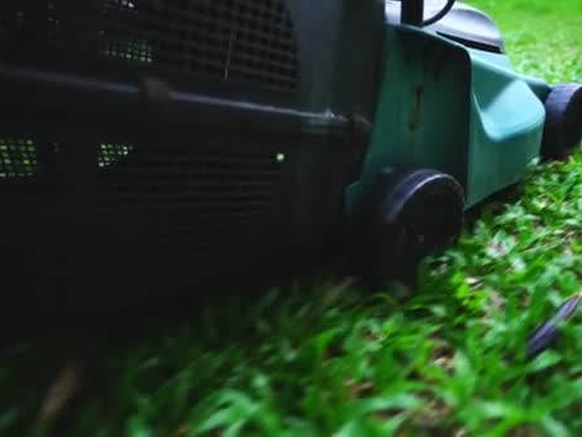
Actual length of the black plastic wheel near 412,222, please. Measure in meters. ~0.159 m.
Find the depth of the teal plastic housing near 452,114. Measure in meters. ~1.107 m.
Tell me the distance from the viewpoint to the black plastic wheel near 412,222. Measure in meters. ~1.007 m.
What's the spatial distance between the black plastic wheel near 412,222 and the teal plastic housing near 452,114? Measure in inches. ~7.5 in.
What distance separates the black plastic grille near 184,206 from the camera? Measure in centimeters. ~82.6 cm.
